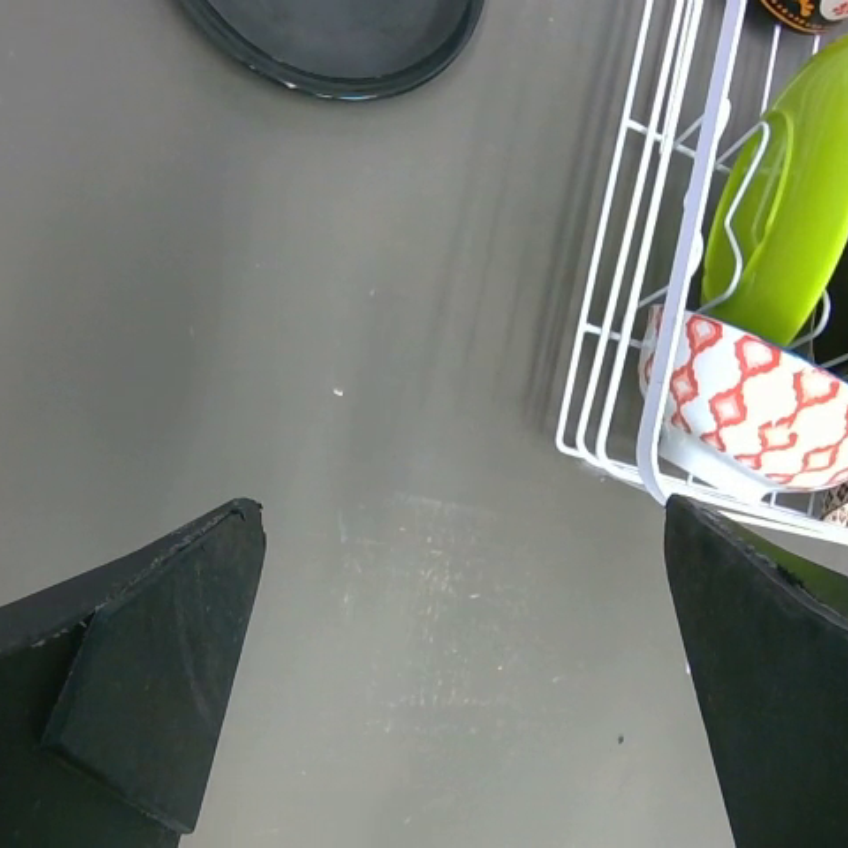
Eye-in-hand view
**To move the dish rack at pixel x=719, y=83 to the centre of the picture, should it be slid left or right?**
left

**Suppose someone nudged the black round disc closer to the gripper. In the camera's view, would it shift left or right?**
right

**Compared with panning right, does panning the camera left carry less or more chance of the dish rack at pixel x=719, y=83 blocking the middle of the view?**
less

